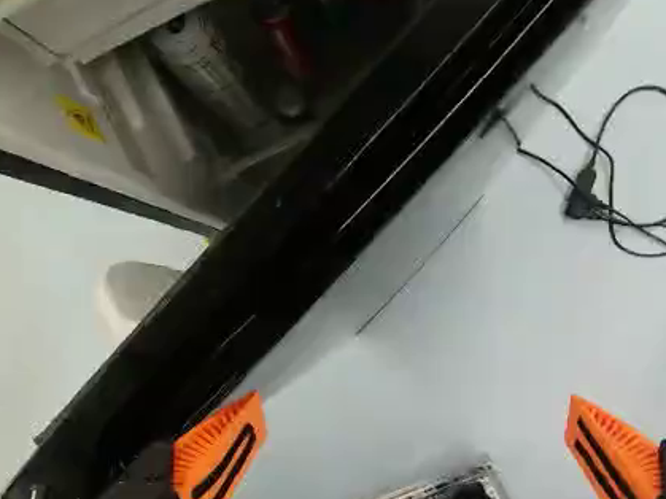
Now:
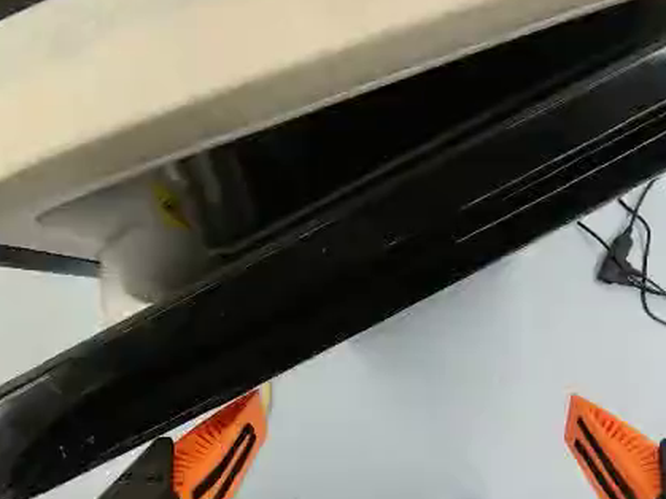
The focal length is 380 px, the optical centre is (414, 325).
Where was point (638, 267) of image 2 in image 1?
[604, 200]
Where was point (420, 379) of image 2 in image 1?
[398, 330]
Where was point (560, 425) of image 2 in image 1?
[539, 363]
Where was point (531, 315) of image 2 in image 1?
[502, 258]
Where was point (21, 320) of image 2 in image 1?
[0, 309]
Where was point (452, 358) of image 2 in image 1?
[427, 307]
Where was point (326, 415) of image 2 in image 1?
[309, 374]
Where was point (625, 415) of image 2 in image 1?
[602, 348]
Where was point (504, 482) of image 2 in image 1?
[489, 423]
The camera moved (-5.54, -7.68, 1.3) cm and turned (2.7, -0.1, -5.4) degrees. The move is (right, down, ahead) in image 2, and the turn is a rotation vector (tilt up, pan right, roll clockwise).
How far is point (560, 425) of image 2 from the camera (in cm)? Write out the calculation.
In image 1: (539, 363)
Lens distortion: small
With the camera's turn undone = (539, 363) rotated by (-2.7, 0.1, 5.4) degrees = (536, 393)
Parallax in y = 393 − 425 = -32 px
Pixels from centre = 393 − 325 = 68 px
Depth = (focal length × move down − pixels from centre × move ahead) / parallax = (380 × (-7.68) − 68 × 1.3) / (-32) = (-2918.4 − 88.4) / (-32) = -3006.8 / (-32) = 94.0 cm
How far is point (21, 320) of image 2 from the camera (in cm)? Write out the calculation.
In image 1: (0, 309)
Lens distortion: too large to triangulate
Depth by eye ≈ 87.4 cm
